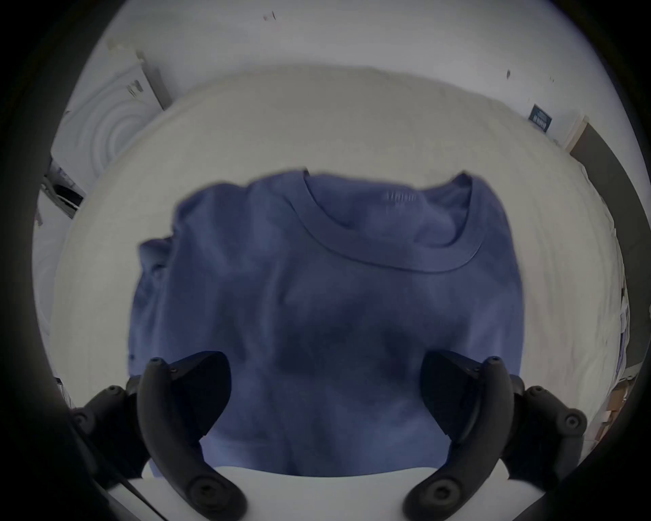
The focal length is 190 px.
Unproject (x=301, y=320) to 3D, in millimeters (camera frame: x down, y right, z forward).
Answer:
(35, -14, 110)

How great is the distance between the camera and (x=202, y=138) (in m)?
0.23

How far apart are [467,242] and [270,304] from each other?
14.2 cm

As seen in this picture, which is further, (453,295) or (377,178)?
(377,178)

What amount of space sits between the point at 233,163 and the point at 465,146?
31.5cm

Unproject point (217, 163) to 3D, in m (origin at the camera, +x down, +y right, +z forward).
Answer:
(-0.120, -0.134, 0.193)

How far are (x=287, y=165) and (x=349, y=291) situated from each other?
0.476 feet

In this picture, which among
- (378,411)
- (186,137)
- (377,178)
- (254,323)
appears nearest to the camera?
(378,411)

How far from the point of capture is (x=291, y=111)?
0.24 meters

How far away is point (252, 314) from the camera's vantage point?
0.376ft

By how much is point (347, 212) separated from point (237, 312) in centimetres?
10.0

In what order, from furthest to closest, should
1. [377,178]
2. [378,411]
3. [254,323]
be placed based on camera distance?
[377,178] → [254,323] → [378,411]

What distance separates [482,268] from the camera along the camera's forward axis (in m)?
0.11

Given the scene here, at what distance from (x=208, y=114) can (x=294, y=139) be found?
0.28m

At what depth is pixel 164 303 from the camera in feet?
0.39

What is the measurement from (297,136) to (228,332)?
0.22 meters

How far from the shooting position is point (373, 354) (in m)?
0.10

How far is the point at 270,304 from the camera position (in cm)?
11.4

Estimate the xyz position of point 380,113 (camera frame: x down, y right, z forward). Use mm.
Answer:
(-223, 81, 227)

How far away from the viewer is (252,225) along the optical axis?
0.13 m

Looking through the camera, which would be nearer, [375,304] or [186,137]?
[375,304]

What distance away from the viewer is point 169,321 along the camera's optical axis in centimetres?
11.5

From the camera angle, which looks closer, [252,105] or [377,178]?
[377,178]
